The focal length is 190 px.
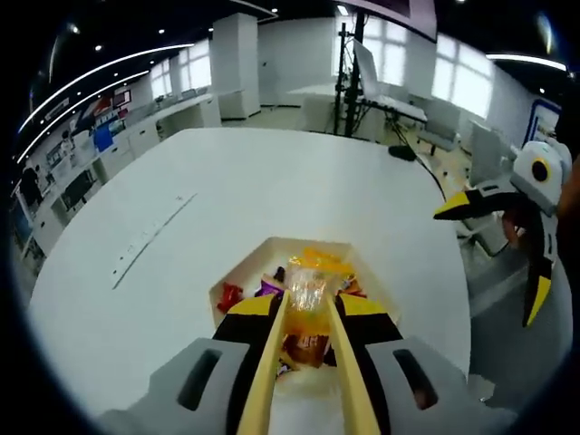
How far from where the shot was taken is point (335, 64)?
122.88 inches

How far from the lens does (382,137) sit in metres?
2.50

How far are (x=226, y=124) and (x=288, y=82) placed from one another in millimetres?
1756

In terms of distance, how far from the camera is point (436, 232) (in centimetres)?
30.9

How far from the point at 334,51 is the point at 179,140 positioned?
4.00 metres

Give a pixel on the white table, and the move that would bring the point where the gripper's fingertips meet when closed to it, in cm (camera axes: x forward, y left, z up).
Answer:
[226,208], offset (23.2, 15.2, 6.3)

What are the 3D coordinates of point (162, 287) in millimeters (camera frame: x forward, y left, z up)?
(221, 220, -113)

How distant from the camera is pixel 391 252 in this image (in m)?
0.28

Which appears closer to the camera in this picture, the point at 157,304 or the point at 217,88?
the point at 157,304

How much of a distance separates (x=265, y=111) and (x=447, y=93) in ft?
14.10

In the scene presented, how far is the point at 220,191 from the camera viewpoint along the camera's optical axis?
1.305ft

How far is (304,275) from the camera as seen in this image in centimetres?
14.2

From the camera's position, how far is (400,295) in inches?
8.85

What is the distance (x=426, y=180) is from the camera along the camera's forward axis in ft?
1.47

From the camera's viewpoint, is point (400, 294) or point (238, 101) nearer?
point (400, 294)

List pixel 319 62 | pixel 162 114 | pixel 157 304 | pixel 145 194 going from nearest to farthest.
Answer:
pixel 157 304, pixel 145 194, pixel 162 114, pixel 319 62

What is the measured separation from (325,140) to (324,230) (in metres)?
0.41

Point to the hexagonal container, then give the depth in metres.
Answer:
[237,272], 0.226 metres

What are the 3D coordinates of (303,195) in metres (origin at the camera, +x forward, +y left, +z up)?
(0.387, 0.002, 0.040)
